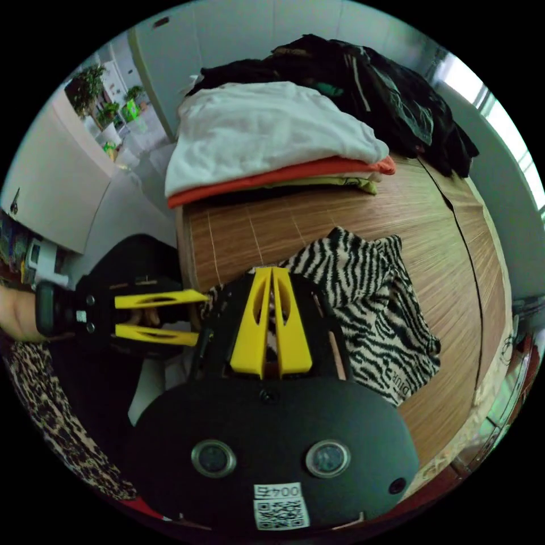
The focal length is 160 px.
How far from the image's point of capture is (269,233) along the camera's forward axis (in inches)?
10.61

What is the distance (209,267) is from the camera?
250 millimetres

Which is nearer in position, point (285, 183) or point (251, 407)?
point (251, 407)

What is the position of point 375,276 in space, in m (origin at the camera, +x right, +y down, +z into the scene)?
(0.161, -0.001, 0.220)

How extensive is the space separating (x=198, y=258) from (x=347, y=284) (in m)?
0.245

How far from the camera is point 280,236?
0.881 ft

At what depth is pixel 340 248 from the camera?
22.7 centimetres

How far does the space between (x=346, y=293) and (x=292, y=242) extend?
12.3 cm

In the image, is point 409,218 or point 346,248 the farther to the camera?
point 409,218

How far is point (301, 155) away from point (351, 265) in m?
0.197

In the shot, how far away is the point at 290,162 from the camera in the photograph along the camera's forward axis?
0.222 meters

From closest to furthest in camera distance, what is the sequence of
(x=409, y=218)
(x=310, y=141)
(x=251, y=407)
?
(x=251, y=407), (x=310, y=141), (x=409, y=218)

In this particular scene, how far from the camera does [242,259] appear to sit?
255 millimetres

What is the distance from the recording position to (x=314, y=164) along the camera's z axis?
229mm

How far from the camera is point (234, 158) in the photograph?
223mm

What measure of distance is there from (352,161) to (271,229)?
0.663 feet

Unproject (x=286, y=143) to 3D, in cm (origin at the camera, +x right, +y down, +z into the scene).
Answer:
(2.1, -22.7, 21.1)

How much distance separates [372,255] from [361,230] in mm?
71

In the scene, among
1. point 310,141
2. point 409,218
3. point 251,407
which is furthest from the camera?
point 409,218

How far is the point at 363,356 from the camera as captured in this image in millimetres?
197

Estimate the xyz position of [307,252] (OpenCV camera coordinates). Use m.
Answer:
(0.047, -0.036, 0.220)

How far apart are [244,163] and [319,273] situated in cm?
21.7

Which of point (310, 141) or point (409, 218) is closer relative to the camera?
point (310, 141)
